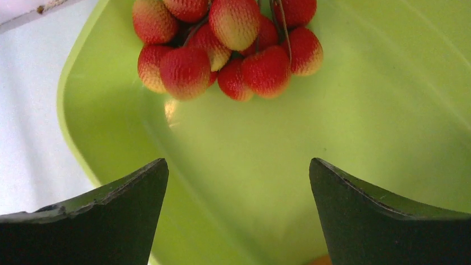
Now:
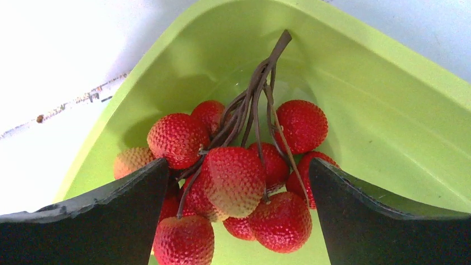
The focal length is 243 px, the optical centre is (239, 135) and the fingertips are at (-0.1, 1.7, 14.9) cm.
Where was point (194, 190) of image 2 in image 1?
[200, 33]
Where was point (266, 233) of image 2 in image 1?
[254, 71]
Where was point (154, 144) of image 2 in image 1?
out of view
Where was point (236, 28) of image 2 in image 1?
out of view
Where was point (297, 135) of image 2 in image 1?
[292, 7]
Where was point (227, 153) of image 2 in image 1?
out of view
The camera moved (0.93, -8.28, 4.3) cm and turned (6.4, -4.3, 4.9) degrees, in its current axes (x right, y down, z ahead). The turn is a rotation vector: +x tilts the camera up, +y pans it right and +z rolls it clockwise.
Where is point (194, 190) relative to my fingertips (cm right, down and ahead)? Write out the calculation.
Match in image 1: (200, 33)
Lens distortion: small
With the camera's turn undone = (200, 33) rotated by (-6.4, 4.3, -4.9) degrees = (213, 67)
Disparity in y = 67 - 190 = -123 px
Pixels from centre = 67 - 135 = -68 px
Depth = (focal length × move down - pixels from centre × move ahead) / disparity = (243 × (-8.28) - (-68) × 4.3) / (-123) = (-2012.04 - (-292.4)) / (-123) = -1719.64 / (-123) = 14.0 cm
Right of the camera = (x - centre x) × depth / focal length = (194 - 239) × 14.0 / 243 = -2.6 cm
Down from the camera = (y - centre y) × depth / focal length = (190 - 135) × 14.0 / 243 = 3.2 cm
Offset = (right, down, depth) - fingertips = (-2.6, 3.2, 14.0) - (-0.1, 1.7, 14.9) = (-2.5, 1.5, -0.9) cm
Is that point where the fingertips would close? maybe
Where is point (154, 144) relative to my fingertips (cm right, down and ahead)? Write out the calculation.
Match in image 1: out of view, so can't triangulate
Depth ≈ 15.0 cm
Right of the camera = (x - centre x) × depth / focal length = (154 - 239) × 15.0 / 243 = -5.2 cm
Down from the camera = (y - centre y) × depth / focal length = (144 - 135) × 15.0 / 243 = 0.6 cm
Offset = (right, down, depth) - fingertips = (-5.2, 0.6, 15.0) - (-0.1, 1.7, 14.9) = (-5.1, -1.1, 0.1) cm
Is that point where the fingertips would close? no
